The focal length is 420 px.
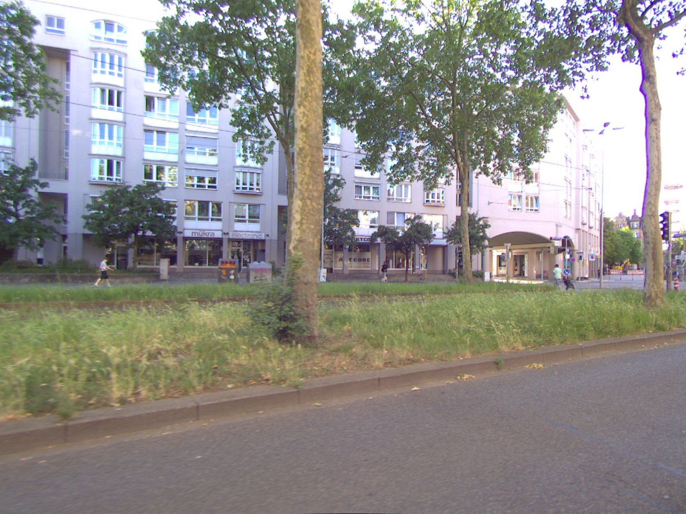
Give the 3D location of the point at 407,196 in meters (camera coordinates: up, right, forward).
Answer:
(5.85, 6.48, 42.15)

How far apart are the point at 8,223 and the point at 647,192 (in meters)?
39.4

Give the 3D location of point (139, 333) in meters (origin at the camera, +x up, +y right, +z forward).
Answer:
(-1.06, -2.94, 6.18)

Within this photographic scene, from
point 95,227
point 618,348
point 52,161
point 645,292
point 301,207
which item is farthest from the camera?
point 52,161

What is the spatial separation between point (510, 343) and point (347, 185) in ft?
113

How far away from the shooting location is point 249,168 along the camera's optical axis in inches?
1460

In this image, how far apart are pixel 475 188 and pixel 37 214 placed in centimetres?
3824

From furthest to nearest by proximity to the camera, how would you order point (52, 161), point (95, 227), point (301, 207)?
point (52, 161) > point (95, 227) > point (301, 207)

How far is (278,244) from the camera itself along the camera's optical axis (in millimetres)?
40040

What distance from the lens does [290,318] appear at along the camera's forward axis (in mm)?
5989

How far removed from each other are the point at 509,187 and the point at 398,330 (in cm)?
4363

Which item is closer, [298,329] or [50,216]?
[298,329]

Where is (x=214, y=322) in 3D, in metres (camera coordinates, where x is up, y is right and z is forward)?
(-1.12, -2.28, 7.60)

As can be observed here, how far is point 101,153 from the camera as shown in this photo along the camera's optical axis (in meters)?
33.8

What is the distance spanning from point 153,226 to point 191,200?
7677 mm

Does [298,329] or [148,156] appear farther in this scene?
[148,156]

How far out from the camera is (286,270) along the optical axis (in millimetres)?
5914

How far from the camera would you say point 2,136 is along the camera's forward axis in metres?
32.0

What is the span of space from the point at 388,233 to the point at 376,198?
669 cm

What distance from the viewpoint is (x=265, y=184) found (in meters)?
37.8

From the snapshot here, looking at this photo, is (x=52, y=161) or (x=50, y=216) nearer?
(x=50, y=216)

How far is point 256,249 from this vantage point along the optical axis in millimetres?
39492

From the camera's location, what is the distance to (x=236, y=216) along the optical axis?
3722 cm
